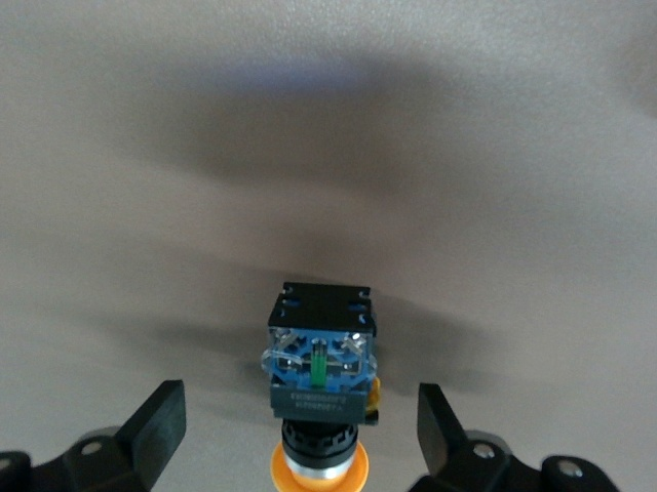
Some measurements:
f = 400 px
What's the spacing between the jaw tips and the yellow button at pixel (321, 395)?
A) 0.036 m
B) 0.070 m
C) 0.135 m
A)

